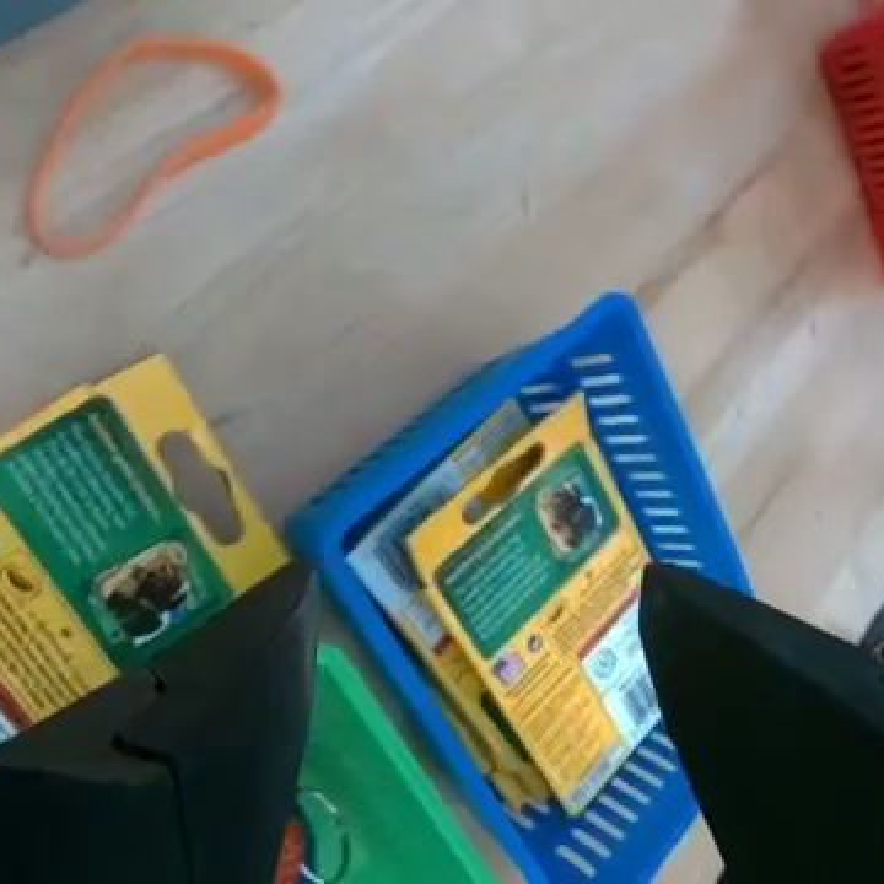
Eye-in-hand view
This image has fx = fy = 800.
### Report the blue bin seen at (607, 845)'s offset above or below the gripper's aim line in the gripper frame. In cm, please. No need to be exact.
Down by 14 centimetres

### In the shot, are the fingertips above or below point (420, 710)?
Above

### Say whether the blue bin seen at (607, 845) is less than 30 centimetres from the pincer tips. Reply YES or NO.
YES

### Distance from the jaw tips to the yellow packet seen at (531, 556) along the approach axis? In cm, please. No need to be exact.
11 centimetres

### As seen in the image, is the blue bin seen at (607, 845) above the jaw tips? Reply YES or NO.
NO

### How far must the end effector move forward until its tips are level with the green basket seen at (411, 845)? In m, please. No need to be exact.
0.06 metres

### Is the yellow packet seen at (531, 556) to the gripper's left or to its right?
Right

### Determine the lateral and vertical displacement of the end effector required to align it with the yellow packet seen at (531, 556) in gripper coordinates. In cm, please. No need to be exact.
Right by 2 centimetres, down by 5 centimetres

